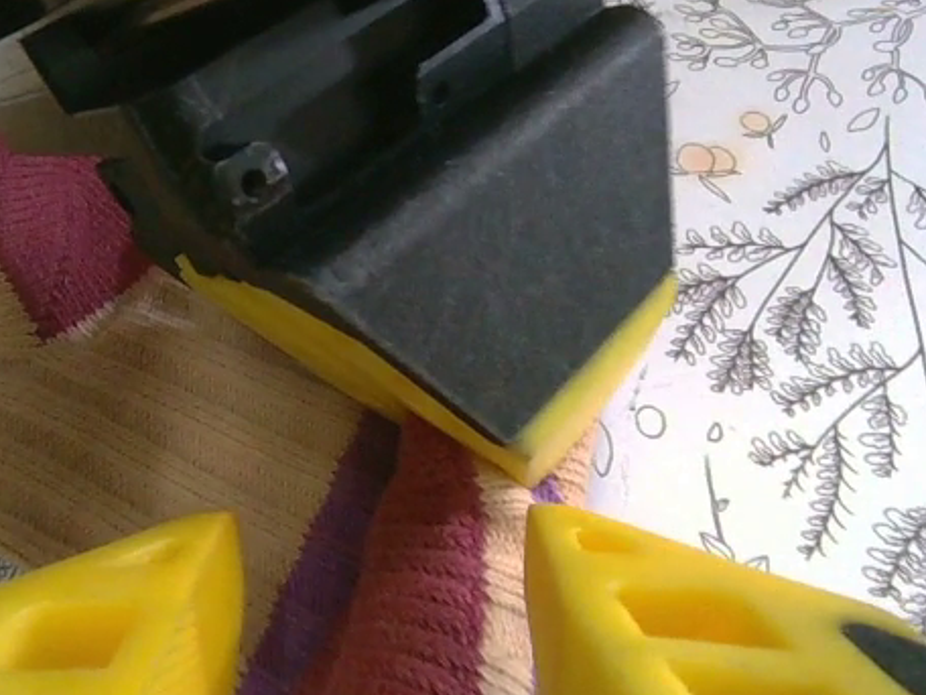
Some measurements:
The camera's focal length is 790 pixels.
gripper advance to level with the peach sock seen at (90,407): 5.1 cm.
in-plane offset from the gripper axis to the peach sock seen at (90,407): Left 5.3 cm, then down 2.0 cm.
